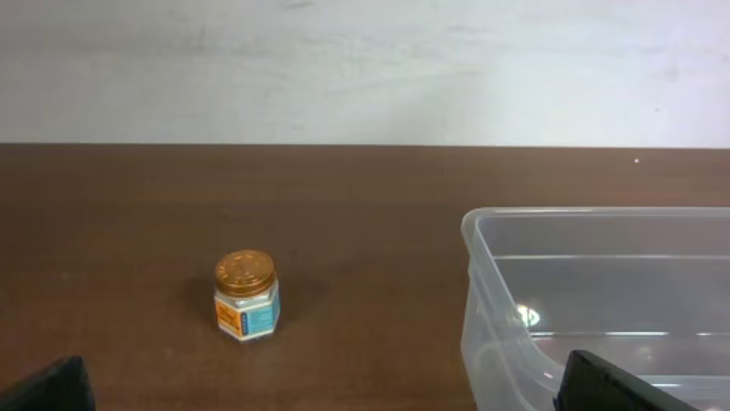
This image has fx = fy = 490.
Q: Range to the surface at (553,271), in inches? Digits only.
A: 12.5
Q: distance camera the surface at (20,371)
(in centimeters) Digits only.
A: 29.6
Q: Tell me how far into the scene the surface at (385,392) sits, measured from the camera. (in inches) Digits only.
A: 11.9
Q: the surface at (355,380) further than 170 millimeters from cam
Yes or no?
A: Yes
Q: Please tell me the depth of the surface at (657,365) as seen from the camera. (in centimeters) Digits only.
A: 32.3
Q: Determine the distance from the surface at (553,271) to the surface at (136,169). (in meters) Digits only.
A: 0.464
